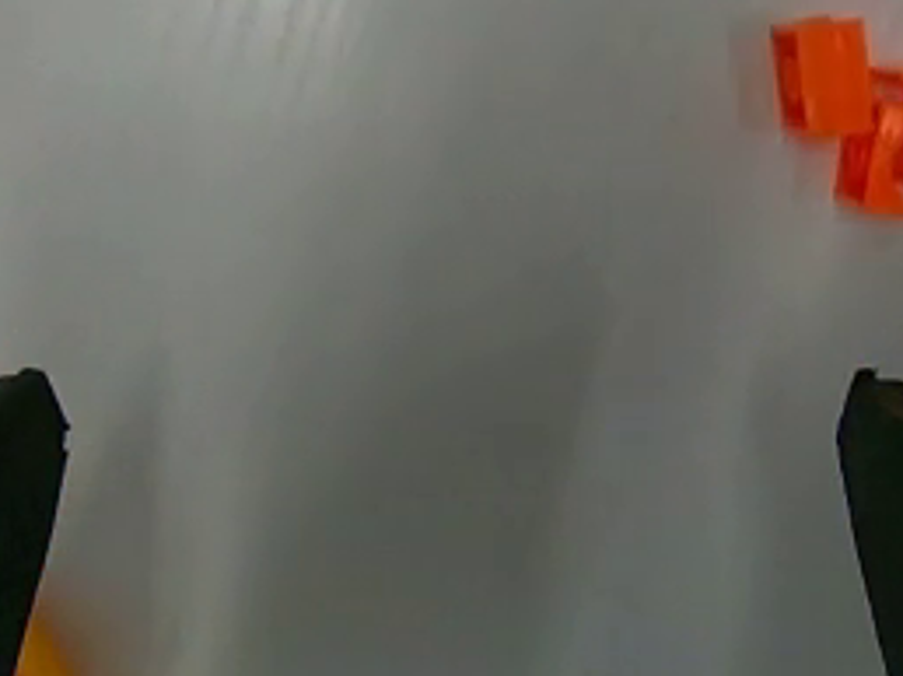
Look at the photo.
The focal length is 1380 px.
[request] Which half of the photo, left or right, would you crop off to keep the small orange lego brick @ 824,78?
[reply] Left
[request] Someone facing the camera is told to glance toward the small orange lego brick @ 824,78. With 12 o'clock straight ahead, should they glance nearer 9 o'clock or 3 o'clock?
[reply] 9 o'clock
